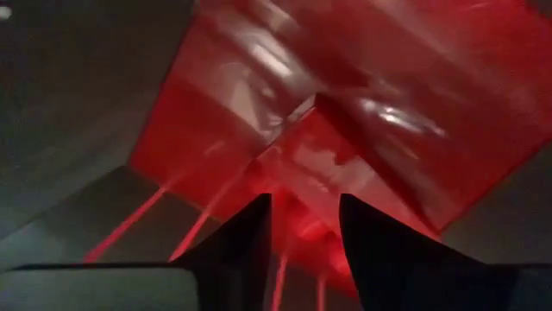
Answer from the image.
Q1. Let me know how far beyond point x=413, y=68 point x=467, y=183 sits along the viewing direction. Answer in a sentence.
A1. The additional distance from the camera to point x=467, y=183, beyond point x=413, y=68, is 2.1 cm.

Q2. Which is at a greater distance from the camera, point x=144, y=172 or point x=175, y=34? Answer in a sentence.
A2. Of point x=144, y=172 and point x=175, y=34, the more remote from the camera is point x=144, y=172.

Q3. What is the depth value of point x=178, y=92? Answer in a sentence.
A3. Along the camera's viewing axis, point x=178, y=92 is 16.5 cm out.

